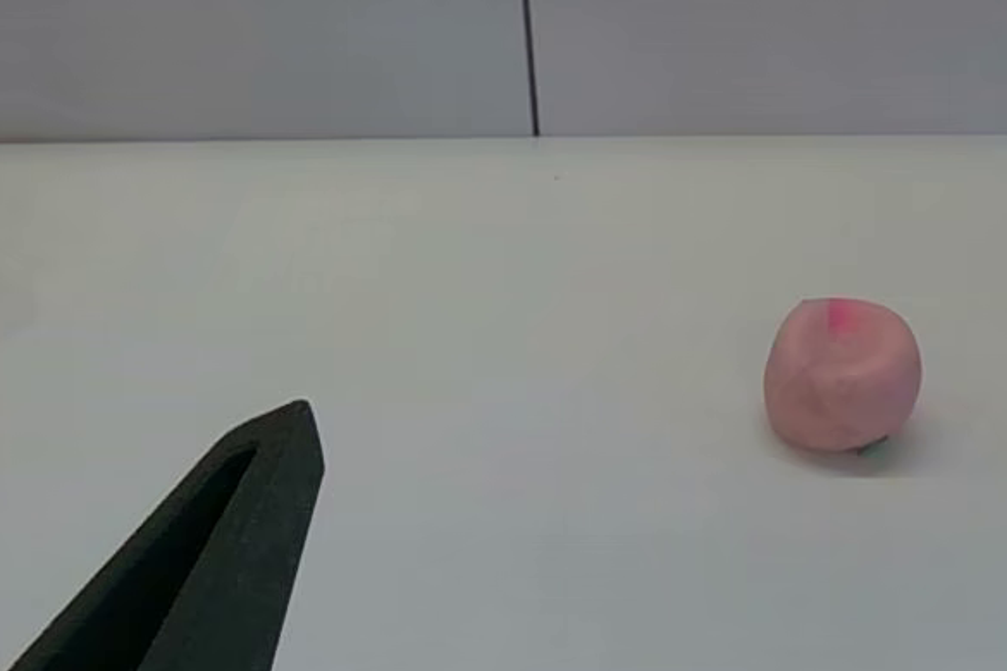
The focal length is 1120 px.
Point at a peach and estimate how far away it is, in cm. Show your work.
Position in the image: (842, 375)
Edge pixels: (763, 377), (921, 377)
Size in pixels = 921 - 763 = 158 px
Real size ~ 5.7 cm
Distance from the camera = focal length * real size / size in pixels = 1120 * 5.7 / 158 = 40.4 cm
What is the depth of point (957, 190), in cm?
60.7
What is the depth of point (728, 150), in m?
0.653
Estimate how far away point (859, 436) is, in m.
0.402
